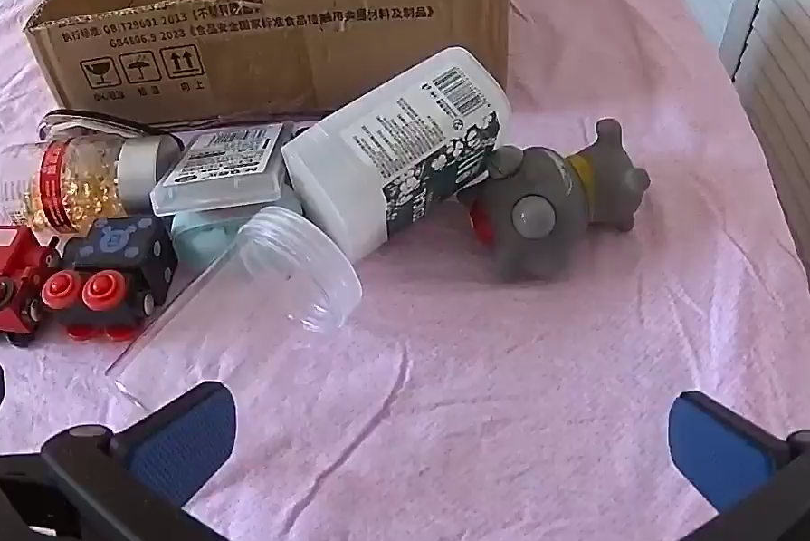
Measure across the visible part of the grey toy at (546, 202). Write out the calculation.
Actual size ≈ 7.2 cm
Edge pixels: (479, 239), (629, 157)
Apparent size = sqrt((629 - 479)^2 + (239 - 157)^2) = 171 px
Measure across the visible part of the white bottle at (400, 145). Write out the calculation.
Actual size ≈ 5.1 cm
Edge pixels: (367, 92), (435, 201)
Apparent size = sqrt((435 - 367)^2 + (201 - 92)^2) = 128 px
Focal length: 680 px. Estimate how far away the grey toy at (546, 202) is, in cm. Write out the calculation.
Depth = focal length * actual size / apparent size = 680 * 7.2 / 171 = 28.6 cm
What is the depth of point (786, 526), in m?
0.06
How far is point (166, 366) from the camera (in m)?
0.25
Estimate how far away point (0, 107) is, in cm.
36.4
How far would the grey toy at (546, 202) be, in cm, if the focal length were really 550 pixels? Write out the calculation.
Depth = focal length * actual size / apparent size = 550 * 7.2 / 171 = 23.2 cm
